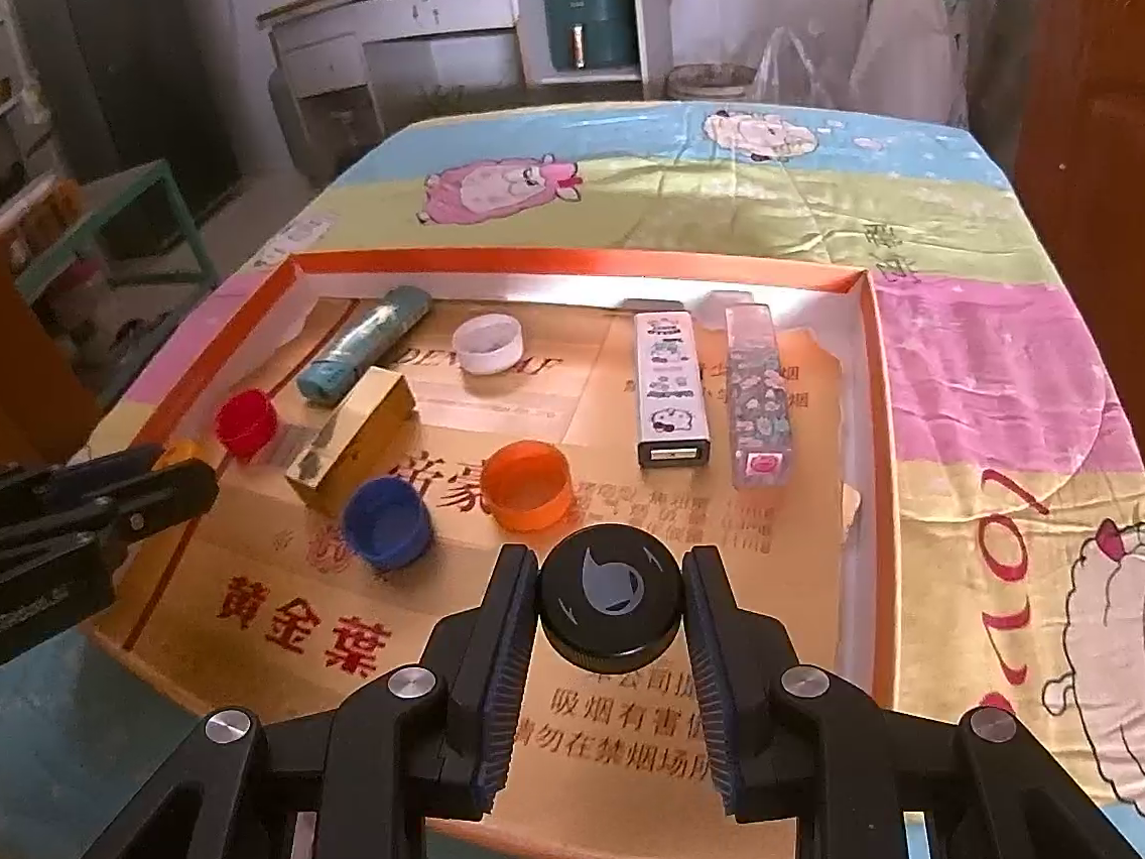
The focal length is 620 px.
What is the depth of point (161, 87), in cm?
177.9
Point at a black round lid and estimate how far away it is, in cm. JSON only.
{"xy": [606, 587], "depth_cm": 11.6}
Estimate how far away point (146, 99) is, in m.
1.718
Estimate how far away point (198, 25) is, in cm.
184.7
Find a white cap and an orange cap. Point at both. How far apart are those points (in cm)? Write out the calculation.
White cap: pixel (488, 346), depth ≈ 26.5 cm
Orange cap: pixel (527, 492), depth ≈ 20.5 cm
Gap across the image ≈ 6.0 cm
Depth gap = 26.5 − 20.5 = 6.0 cm
Total distance = √(gap across the image² + depth gap²) = √(6.0² + 6.0²) = 8.5 cm
